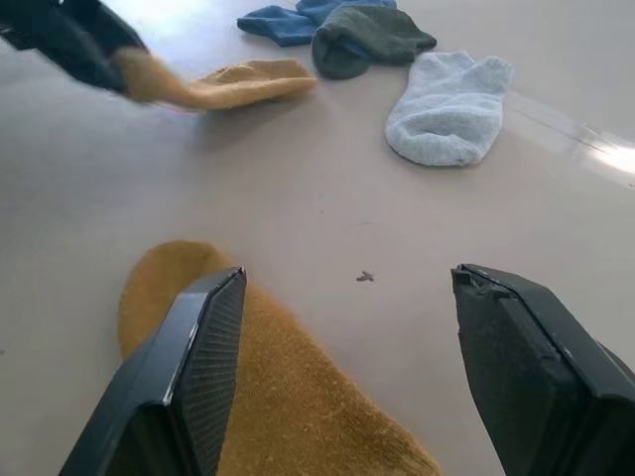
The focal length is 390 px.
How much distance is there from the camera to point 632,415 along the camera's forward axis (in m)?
0.056

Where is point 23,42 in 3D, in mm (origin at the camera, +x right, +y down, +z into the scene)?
(-160, -108, 211)

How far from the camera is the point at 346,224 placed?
0.732ft

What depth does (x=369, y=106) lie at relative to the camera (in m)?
0.310

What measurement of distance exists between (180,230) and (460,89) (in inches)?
9.40

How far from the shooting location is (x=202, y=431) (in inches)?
2.61

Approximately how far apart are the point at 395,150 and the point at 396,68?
0.133 m

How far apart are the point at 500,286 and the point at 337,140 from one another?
21.4cm

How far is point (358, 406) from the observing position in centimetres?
13.9

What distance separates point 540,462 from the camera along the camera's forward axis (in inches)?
2.49

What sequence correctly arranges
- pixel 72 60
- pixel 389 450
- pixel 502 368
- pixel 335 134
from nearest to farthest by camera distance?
1. pixel 502 368
2. pixel 389 450
3. pixel 72 60
4. pixel 335 134

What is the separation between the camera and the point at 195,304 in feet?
0.248

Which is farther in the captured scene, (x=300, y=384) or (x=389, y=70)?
(x=389, y=70)

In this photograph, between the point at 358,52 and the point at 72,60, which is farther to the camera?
the point at 358,52

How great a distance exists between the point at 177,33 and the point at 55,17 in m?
0.240

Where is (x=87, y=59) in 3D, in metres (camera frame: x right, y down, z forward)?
(-0.127, -0.101, 0.217)

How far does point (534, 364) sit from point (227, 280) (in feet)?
0.211

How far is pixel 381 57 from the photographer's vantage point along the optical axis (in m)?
0.349

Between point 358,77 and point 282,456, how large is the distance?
1.009 feet

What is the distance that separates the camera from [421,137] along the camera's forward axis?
25.8cm

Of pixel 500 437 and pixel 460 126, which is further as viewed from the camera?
pixel 460 126

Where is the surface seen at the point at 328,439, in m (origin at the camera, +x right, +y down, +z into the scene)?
(0.006, 0.070, 0.135)

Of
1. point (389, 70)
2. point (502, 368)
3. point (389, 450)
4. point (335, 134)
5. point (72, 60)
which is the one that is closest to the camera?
point (502, 368)
